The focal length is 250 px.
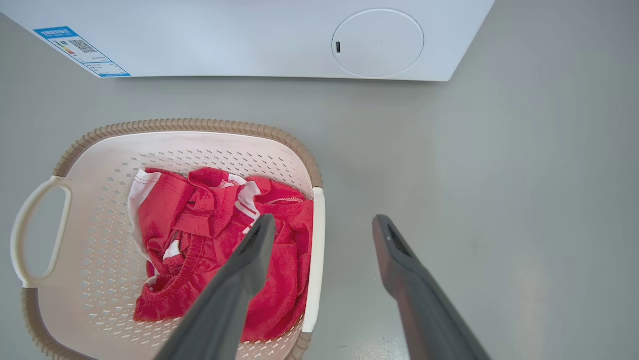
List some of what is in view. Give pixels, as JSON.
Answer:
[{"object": "handle", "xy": [316, 240]}]

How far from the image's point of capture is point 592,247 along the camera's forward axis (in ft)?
0.699
